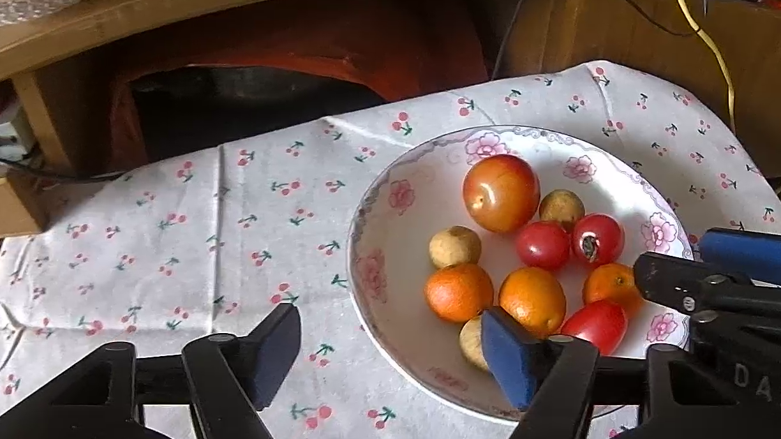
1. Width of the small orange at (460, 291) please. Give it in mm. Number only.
31
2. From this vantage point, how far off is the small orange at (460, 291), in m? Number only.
0.216
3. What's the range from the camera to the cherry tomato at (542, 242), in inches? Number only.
9.4
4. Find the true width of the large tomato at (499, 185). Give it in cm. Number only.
4.2
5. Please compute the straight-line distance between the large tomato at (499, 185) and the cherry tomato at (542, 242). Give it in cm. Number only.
3.8
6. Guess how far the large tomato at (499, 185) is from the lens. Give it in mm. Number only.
247
